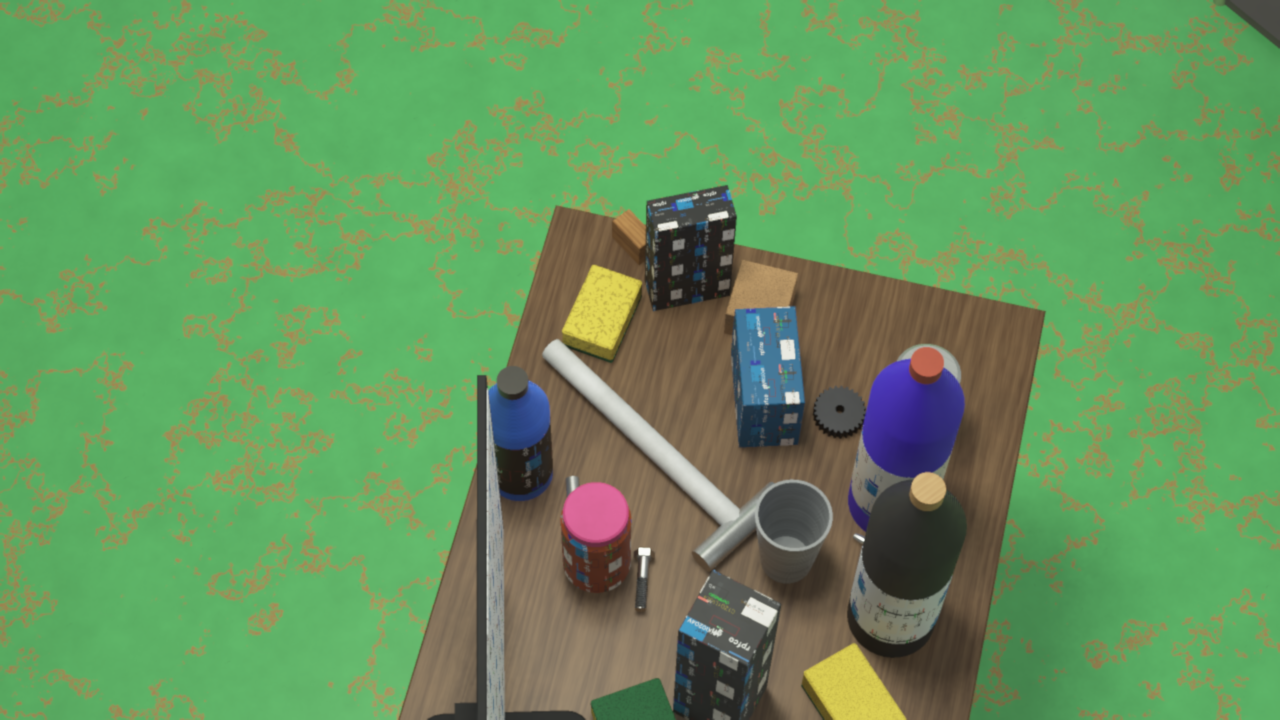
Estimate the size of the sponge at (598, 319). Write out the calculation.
True size ≈ 9.5 cm
Endpoints: (584, 353), (619, 273)
Apparent size = sqrt((619 - 584)^2 + (353 - 273)^2) = 87 px
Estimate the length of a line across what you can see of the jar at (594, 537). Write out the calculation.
True size ≈ 6.6 cm
Endpoints: (561, 537), (630, 537)
Apparent size = 630 - 561 = 69 px
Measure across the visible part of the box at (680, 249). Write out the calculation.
True size ≈ 9.3 cm
Endpoints: (645, 256), (734, 239)
Apparent size = sqrt((734 - 645)^2 + (256 - 239)^2) = 91 px
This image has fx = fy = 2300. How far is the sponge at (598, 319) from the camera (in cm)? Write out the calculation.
Distance = focal length * true size / apparent size = 2300 * 9.5 / 87 = 251.1 cm
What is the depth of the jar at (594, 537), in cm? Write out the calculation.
Distance = focal length * true size / apparent size = 2300 * 6.6 / 69 = 220.0 cm
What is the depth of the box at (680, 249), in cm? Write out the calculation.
Distance = focal length * true size / apparent size = 2300 * 9.3 / 91 = 235.1 cm
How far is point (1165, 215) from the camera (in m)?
3.285
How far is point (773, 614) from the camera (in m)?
2.048
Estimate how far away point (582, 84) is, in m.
3.379
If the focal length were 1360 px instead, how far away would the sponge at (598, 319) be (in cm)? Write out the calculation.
Distance = focal length * true size / apparent size = 1360 * 9.5 / 87 = 148.5 cm
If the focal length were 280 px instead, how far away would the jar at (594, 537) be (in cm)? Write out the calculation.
Distance = focal length * true size / apparent size = 280 * 6.6 / 69 = 26.8 cm
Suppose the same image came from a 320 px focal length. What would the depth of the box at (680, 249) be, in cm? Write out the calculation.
Distance = focal length * true size / apparent size = 320 * 9.3 / 91 = 32.7 cm
